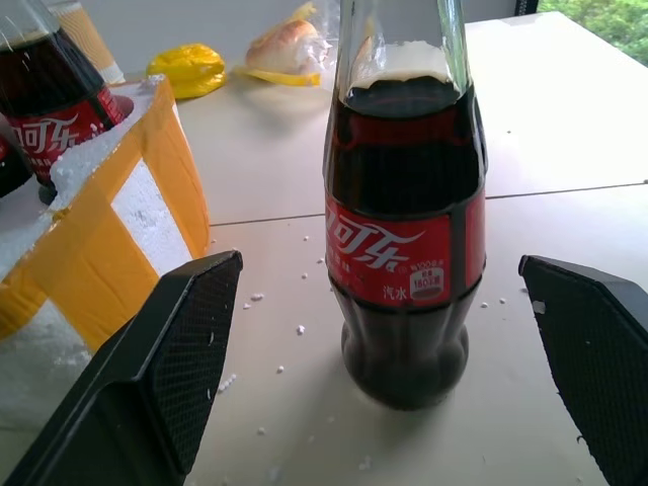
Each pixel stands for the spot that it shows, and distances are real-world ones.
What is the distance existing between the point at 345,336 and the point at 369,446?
48mm

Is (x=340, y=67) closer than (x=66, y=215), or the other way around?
(x=340, y=67)

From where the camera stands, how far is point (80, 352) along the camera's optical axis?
0.492 feet

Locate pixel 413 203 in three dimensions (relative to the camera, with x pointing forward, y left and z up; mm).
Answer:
(110, -25, 11)

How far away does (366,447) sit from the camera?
6.52 inches

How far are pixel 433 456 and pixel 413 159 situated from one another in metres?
0.122

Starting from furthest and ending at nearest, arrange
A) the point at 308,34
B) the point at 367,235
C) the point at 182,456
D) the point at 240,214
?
the point at 308,34
the point at 240,214
the point at 367,235
the point at 182,456

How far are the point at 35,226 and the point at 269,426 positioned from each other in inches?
4.80

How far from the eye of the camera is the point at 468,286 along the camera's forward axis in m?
0.132

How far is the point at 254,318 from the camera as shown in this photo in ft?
0.710

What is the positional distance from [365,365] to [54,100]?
18.1 cm

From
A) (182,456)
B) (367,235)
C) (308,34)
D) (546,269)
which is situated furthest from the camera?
(308,34)

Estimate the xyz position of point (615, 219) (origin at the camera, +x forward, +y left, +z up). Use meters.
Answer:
(0.240, -0.178, 0.014)

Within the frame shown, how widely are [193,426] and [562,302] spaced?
7.6 centimetres

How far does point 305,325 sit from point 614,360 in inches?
6.17

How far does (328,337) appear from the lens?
0.672ft

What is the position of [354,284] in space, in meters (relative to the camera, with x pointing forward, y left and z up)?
(0.131, -0.011, -0.014)

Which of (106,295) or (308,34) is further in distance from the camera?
(308,34)

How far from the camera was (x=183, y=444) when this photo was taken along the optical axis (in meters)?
0.066

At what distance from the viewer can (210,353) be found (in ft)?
0.256

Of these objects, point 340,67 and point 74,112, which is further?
point 74,112

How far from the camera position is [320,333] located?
20.7 cm

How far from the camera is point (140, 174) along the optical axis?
19.0 centimetres
